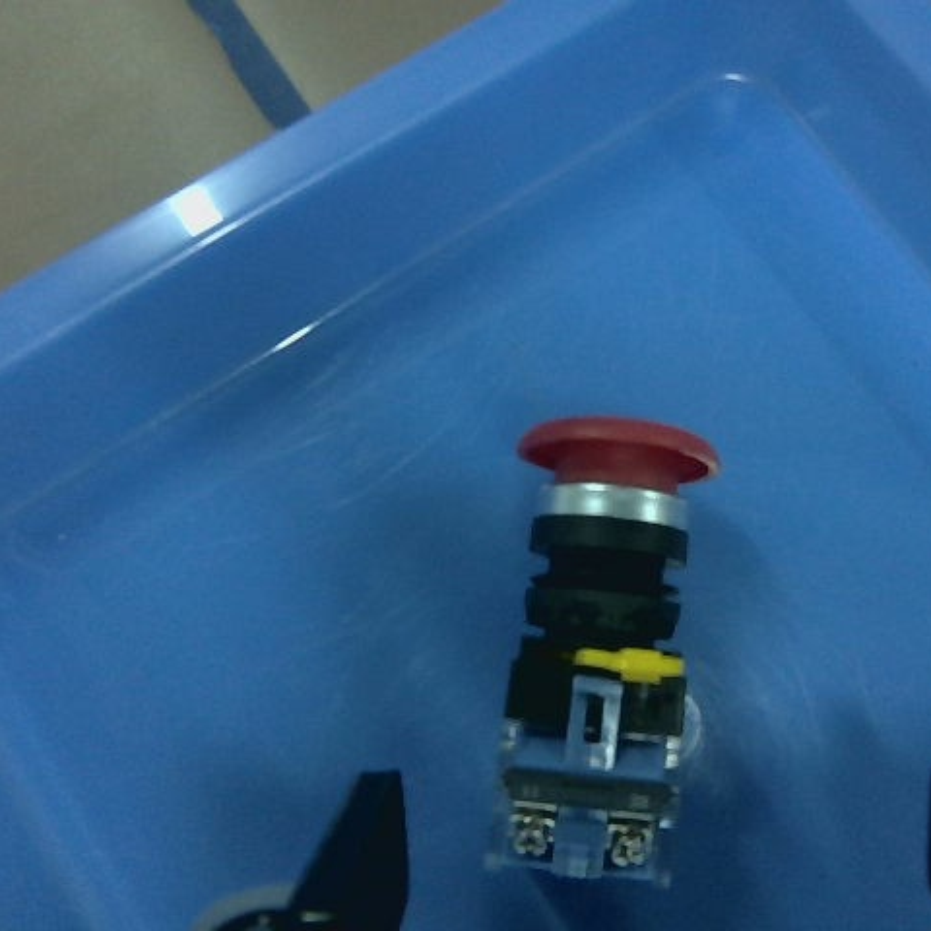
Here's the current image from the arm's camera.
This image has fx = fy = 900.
Aligning with the red cap. Lateral correction? Vertical correction? 1 centimetre left, 6 centimetres up
